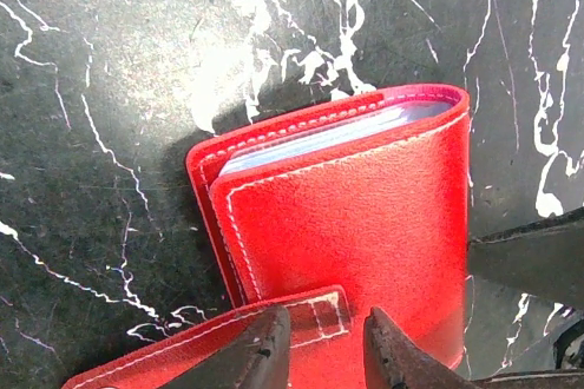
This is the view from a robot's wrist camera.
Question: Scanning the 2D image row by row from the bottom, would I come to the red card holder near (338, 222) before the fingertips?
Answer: No

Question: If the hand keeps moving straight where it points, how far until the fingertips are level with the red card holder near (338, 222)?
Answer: Approx. 0.009m

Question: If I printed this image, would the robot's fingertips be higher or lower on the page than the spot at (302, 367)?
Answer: Higher

